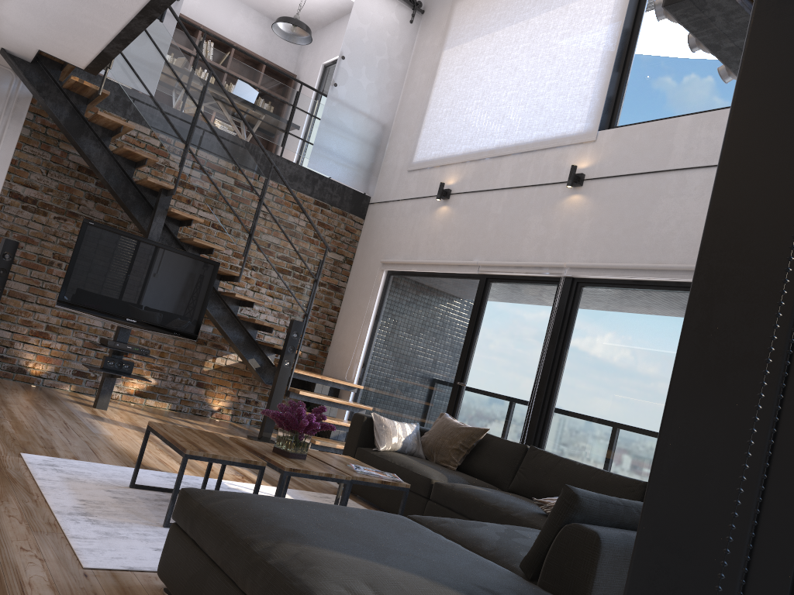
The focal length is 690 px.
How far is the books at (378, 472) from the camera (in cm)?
383.6
